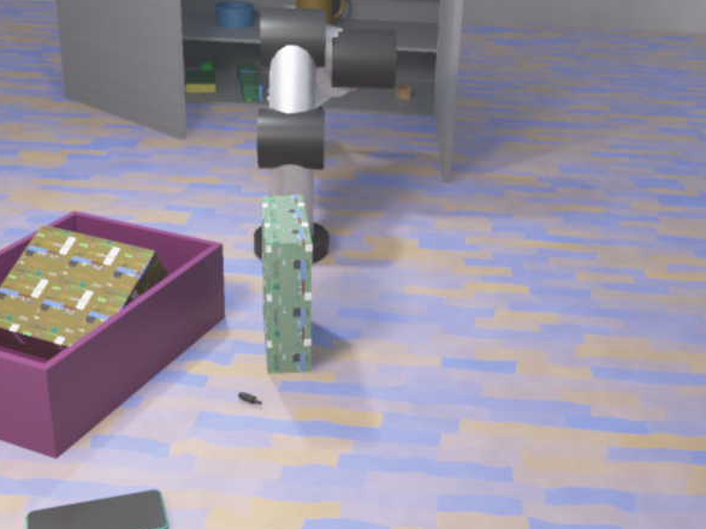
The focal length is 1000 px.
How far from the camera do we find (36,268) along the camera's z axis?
1358 mm

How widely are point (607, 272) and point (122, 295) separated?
800mm

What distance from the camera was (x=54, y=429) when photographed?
114.1 centimetres

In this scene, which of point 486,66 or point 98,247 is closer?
point 98,247

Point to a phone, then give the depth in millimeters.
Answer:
[99,521], 1050 millimeters

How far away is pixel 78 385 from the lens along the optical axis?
1167 mm

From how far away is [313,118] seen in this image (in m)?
1.56

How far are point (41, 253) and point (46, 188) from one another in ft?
1.89

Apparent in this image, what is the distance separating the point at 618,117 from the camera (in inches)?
95.88

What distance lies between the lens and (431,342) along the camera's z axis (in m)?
1.42

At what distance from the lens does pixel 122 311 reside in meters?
1.23

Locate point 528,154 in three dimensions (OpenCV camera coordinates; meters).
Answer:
(0.383, -0.240, 2.166)

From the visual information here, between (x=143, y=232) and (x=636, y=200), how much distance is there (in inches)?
38.95

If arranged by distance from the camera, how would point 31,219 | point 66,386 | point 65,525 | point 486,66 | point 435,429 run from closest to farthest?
point 65,525 → point 66,386 → point 435,429 → point 31,219 → point 486,66

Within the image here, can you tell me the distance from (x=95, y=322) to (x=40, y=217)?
574 millimetres

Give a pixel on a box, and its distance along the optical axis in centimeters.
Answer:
[286,284], 127.9 centimeters

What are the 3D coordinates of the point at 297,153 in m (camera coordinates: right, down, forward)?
(-0.087, -0.174, 1.558)

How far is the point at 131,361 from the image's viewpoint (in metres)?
1.26

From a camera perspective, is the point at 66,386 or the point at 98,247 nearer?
the point at 66,386
